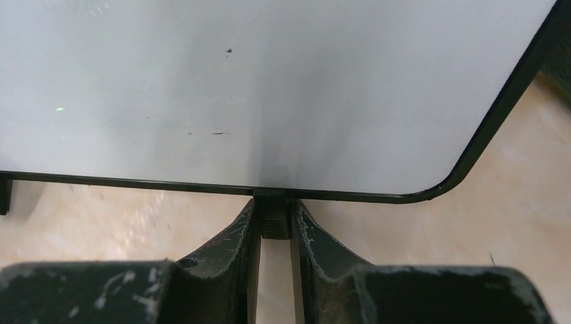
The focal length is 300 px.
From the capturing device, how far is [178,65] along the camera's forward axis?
98 mm

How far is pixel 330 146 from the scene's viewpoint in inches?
4.73

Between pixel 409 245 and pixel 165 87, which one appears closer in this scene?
pixel 165 87

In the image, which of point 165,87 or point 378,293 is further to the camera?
point 165,87

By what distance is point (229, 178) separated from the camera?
0.140 m

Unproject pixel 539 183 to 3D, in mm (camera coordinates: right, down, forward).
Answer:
(125, 11, 145)

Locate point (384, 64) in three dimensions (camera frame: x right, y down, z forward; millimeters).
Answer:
(31, -30, 93)

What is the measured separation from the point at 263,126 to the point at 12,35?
8.7 cm

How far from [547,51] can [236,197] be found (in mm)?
132

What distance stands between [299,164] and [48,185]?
0.463 ft

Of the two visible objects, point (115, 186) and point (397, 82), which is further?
point (115, 186)

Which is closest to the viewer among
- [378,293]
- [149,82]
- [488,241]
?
[378,293]

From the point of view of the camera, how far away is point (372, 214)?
0.487ft

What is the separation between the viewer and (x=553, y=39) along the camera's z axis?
0.083 meters

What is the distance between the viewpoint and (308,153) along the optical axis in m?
0.124

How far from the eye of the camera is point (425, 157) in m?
0.121

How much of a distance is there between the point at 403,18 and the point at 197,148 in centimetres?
9.0

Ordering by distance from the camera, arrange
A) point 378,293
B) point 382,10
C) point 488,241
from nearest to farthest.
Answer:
point 378,293
point 382,10
point 488,241

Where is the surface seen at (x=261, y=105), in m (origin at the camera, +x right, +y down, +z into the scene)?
(-0.009, -0.020, 0.108)

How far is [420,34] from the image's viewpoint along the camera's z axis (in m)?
0.085

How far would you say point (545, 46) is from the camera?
84 mm

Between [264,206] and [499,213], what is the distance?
0.115 meters

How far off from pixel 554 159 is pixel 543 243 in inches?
1.64
